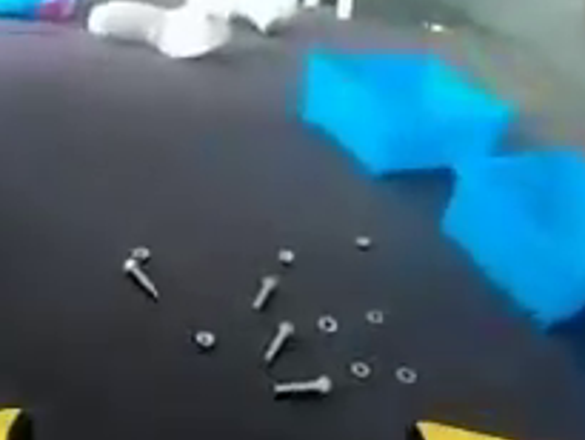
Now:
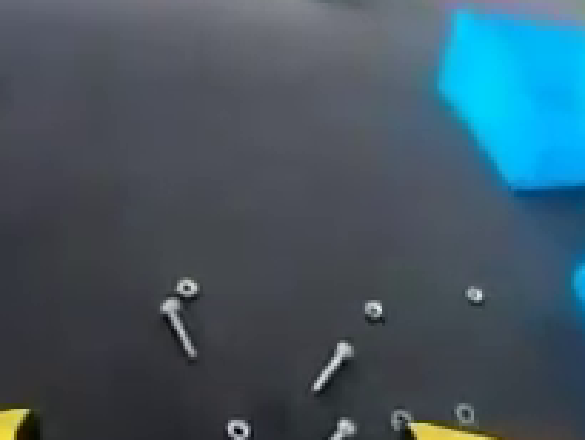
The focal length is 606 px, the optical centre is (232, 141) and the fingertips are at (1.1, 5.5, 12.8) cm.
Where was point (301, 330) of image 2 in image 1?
[233, 273]
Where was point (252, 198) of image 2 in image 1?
[173, 196]
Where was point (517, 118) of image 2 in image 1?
[373, 124]
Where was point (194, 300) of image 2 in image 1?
[148, 260]
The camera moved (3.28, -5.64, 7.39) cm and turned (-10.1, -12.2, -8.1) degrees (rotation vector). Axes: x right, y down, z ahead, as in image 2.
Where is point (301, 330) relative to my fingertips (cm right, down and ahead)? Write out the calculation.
In image 1: (233, 273)
Lens distortion: small
Without the rotation = (233, 273) rotated by (10.1, 12.2, 8.1) degrees = (351, 174)
Disparity in y = 174 - 330 = -156 px
Pixels from centre = 174 - 141 = 33 px
Depth = (focal length · move down - pixels from centre · move ahead) / disparity = (606 · (-5.64) - 33 · 7.39) / (-156) = (-3417.84 - 243.87) / (-156) = -3661.71 / (-156) = 23.5 cm
Right of the camera ≈ 2.8 cm
Down from the camera ≈ 7.6 cm
From the fingertips = (right, down, depth) - fingertips = (2.8, 7.6, 23.5) - (1.1, 5.5, 12.8) = (1.7, 2.1, 10.7) cm
Between the fingers? no
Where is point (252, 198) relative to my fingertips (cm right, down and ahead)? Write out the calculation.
In image 1: (173, 196)
Lens distortion: small
Without the rotation = (173, 196) rotated by (10.1, 12.2, 8.1) degrees = (303, 89)
Disparity in y = 89 - 198 = -109 px
Pixels from centre = 89 - 141 = -52 px
Depth = (focal length · move down - pixels from centre · move ahead) / disparity = (606 · (-5.64) - (-52) · 7.39) / (-109) = (-3417.84 - (-384.28)) / (-109) = -3033.56 / (-109) = 27.8 cm
Right of the camera = (x - centre x) · depth / focal length = (252 - 232) · 27.8 / 606 = 0.9 cm
Down from the camera = (y - centre y) · depth / focal length = (198 - 141) · 27.8 / 606 = 2.6 cm
From the fingertips = (right, down, depth) - fingertips = (0.9, 2.6, 27.8) - (1.1, 5.5, 12.8) = (-0.2, -2.9, 15.0) cm
Between the fingers? no
